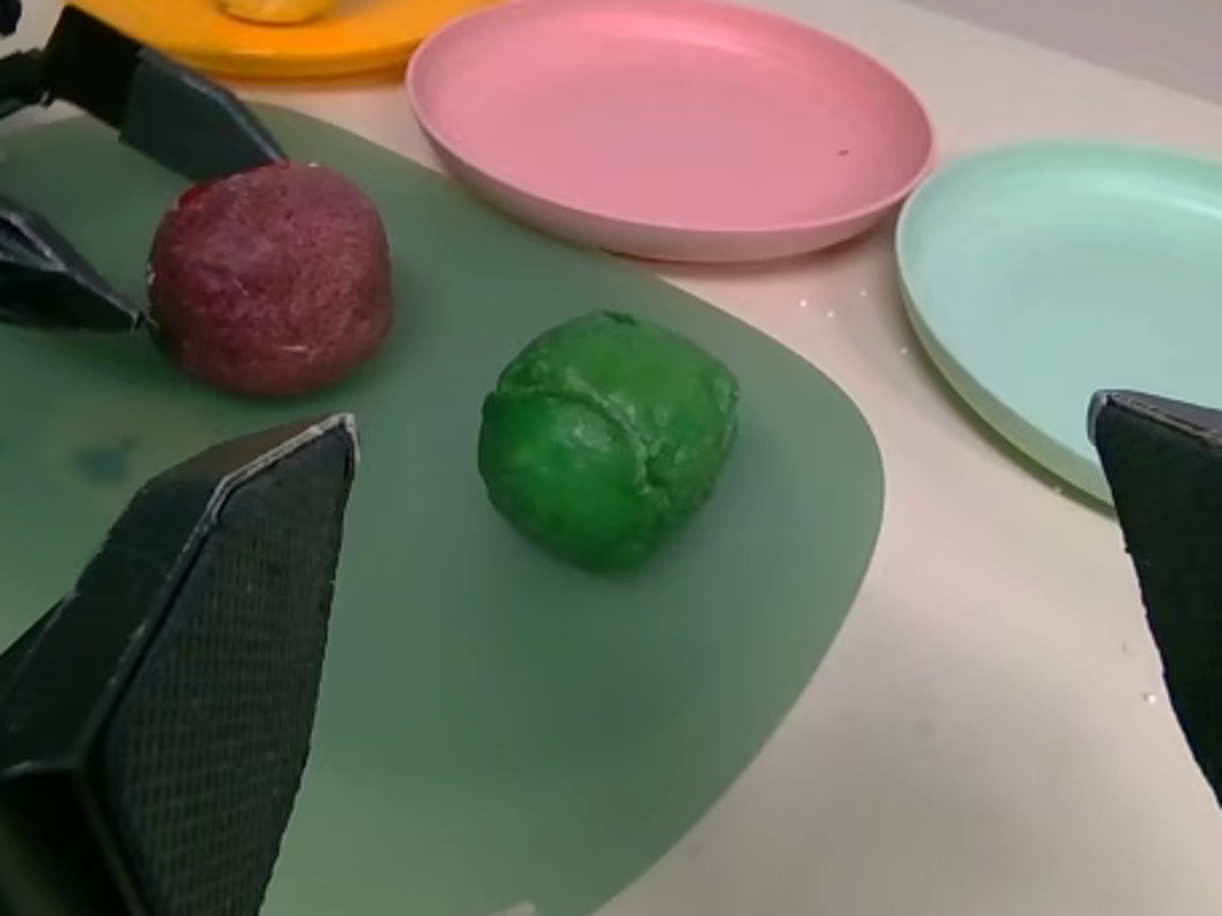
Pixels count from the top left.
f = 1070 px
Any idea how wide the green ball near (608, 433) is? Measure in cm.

approximately 5.0 centimetres

